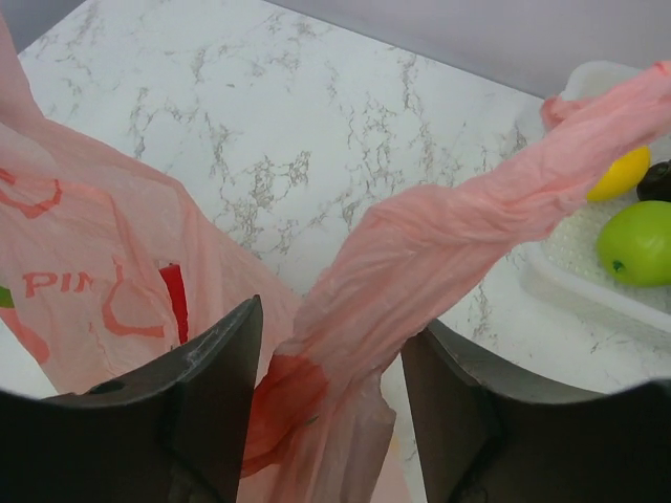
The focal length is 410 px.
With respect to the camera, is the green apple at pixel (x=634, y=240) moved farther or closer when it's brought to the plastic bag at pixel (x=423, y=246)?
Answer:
Closer
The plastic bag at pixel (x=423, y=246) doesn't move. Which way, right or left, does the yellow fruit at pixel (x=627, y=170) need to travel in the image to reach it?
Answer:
Left
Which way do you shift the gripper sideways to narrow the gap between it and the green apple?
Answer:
Right
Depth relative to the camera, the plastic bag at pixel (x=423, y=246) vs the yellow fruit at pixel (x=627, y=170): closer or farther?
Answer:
Closer
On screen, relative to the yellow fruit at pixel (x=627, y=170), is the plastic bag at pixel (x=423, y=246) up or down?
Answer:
Down
